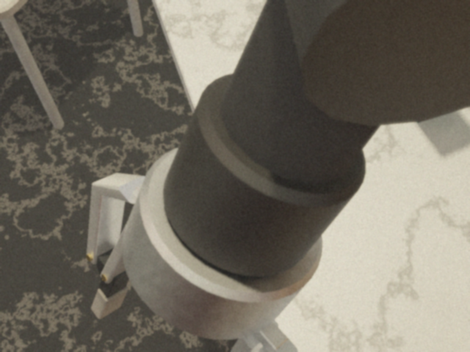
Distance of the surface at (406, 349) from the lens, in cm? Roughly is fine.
The depth is 58 centimeters.
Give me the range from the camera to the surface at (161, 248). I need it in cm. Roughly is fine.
Maybe 20 centimeters.
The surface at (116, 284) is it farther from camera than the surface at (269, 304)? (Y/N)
Y.
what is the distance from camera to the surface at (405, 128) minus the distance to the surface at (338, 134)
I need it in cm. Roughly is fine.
It's 53 centimeters farther away.
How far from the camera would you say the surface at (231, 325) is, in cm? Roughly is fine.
Close to 22 centimeters.
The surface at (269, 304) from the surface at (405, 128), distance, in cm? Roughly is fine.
roughly 54 centimeters
